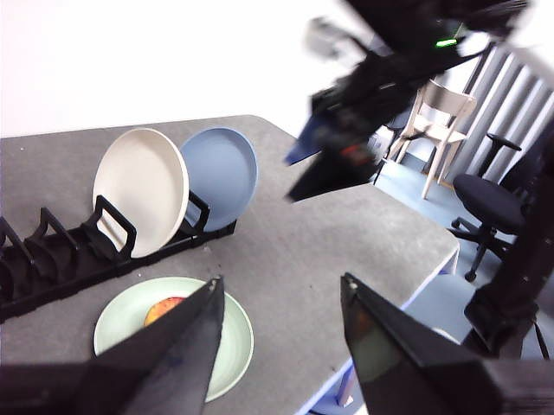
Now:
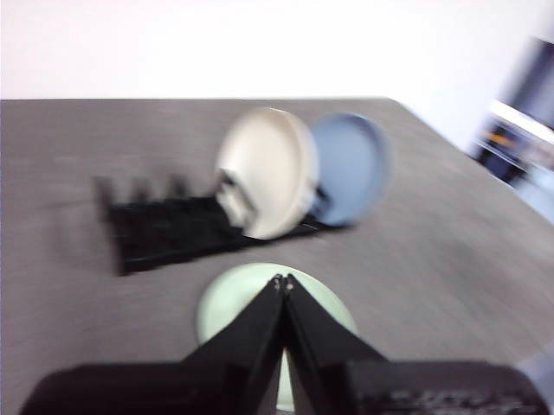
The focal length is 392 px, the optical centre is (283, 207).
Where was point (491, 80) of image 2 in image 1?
hidden
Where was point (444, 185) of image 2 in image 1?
hidden
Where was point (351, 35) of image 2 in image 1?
[202, 57]
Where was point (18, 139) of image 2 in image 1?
out of view
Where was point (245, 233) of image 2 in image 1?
[130, 255]
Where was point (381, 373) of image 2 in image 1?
on the gripper
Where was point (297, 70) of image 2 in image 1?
[154, 94]
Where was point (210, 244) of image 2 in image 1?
[92, 272]
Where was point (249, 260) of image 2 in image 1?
[137, 281]
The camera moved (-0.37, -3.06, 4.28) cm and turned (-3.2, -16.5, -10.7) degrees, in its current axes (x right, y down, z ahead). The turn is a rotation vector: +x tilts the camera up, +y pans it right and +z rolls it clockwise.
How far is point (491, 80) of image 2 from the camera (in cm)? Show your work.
Match in image 1: hidden, so can't triangulate
Depth ≈ 149.1 cm
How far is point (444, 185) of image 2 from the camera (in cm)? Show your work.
Match in image 1: hidden, so can't triangulate
Depth ≈ 92.5 cm
